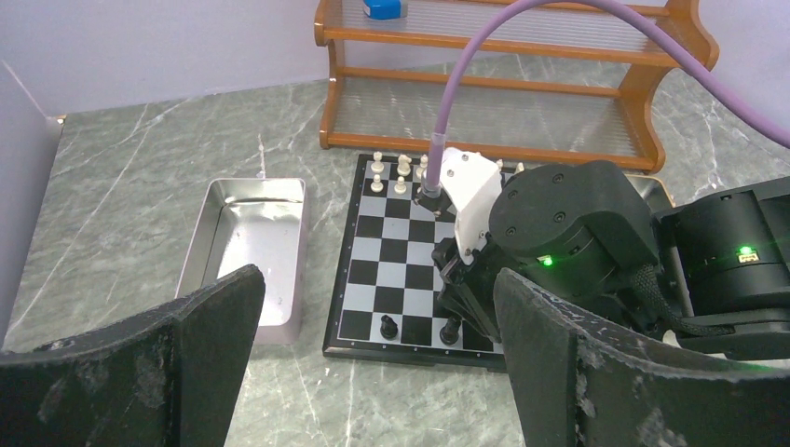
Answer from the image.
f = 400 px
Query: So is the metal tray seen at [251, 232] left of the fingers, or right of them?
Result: Left.
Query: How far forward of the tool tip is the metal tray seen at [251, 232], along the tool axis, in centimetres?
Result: 22.8 centimetres.
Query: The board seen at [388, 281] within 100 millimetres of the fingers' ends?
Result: No.
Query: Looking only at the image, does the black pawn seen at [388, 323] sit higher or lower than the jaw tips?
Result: Lower.
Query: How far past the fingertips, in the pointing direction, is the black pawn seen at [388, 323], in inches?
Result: 3.8 inches.
